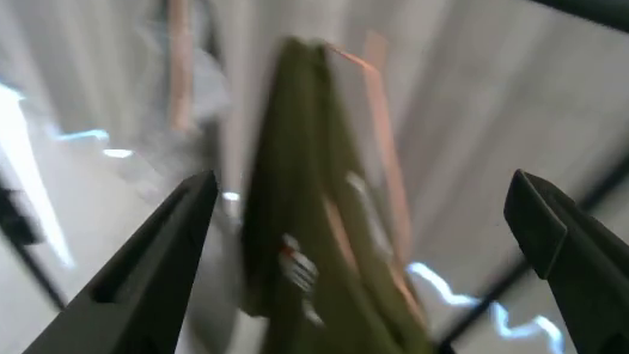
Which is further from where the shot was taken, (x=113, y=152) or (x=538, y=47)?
(x=113, y=152)

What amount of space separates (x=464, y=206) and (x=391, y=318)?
88.8cm

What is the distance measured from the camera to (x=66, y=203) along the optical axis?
136.5 cm

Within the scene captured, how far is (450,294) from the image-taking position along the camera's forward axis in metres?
1.375

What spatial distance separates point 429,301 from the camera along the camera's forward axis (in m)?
1.354

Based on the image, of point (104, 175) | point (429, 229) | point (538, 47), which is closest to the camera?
point (538, 47)

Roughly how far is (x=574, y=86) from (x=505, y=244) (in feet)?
1.655

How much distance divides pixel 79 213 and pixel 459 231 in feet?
4.147

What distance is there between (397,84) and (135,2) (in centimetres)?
75.5

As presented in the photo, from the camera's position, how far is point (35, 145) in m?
1.526

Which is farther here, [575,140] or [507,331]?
[507,331]

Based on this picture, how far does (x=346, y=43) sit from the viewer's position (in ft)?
2.990

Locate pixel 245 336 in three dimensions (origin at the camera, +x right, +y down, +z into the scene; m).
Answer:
(-0.204, 0.477, 1.142)

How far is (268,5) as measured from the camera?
0.935 meters

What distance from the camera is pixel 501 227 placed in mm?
1100

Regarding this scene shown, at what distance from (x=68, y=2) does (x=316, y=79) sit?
1196 millimetres

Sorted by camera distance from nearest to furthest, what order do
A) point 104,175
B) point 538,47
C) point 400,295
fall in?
point 400,295, point 538,47, point 104,175

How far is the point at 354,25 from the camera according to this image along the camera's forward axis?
0.877 m

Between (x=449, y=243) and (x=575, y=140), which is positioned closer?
(x=575, y=140)

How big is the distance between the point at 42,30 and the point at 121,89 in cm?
31.8

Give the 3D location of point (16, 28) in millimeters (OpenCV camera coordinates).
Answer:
(-952, -475, 1289)

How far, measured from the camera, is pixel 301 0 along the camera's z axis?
895mm

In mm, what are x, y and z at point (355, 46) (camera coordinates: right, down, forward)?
(98, -305, 906)
